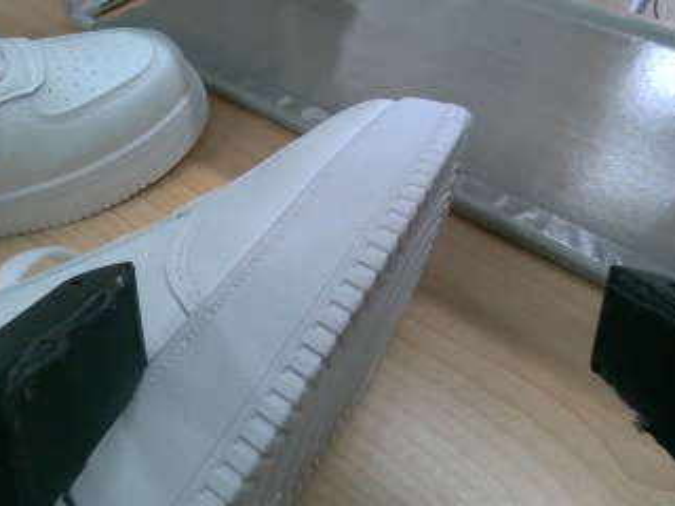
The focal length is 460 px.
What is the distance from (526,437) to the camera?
0.590 ft

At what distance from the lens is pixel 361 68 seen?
1.064ft

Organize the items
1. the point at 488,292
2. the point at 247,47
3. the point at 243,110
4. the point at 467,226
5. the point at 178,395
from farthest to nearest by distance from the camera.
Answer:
the point at 247,47 → the point at 243,110 → the point at 467,226 → the point at 488,292 → the point at 178,395

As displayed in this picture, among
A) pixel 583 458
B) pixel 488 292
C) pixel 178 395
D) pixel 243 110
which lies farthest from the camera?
pixel 243 110

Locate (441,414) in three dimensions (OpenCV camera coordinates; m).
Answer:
(0.042, 0.065, 0.184)

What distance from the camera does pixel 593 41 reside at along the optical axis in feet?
1.153

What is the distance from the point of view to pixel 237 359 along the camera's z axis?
0.102 m

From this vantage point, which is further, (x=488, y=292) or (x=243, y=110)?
(x=243, y=110)

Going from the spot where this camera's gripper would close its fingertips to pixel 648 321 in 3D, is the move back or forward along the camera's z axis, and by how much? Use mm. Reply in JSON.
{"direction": "back", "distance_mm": 38}

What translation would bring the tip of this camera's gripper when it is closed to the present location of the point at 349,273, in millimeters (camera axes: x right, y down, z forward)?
(-3, -1, 13)

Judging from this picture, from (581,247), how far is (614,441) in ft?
0.306

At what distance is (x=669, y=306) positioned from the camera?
0.072m

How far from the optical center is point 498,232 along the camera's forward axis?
0.241 m

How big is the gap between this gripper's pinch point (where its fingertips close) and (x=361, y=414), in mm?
91

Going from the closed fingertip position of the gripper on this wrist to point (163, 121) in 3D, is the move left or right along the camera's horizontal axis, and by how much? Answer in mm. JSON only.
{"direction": "left", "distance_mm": 98}

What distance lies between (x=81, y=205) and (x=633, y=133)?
32.6 centimetres

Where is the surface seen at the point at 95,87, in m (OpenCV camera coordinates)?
(-0.118, -0.081, 0.219)

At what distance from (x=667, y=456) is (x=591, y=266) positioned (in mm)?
85

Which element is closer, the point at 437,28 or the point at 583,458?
the point at 583,458

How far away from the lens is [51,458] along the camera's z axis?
60 millimetres

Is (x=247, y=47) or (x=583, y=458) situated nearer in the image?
(x=583, y=458)

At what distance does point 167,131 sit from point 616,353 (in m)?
0.231

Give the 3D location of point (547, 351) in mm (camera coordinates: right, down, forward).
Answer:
(92, 43, 202)

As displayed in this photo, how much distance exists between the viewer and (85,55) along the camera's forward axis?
227mm

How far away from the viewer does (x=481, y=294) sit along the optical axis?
219 mm

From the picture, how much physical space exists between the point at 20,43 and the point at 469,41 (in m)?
0.293

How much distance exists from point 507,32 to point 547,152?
0.137 metres
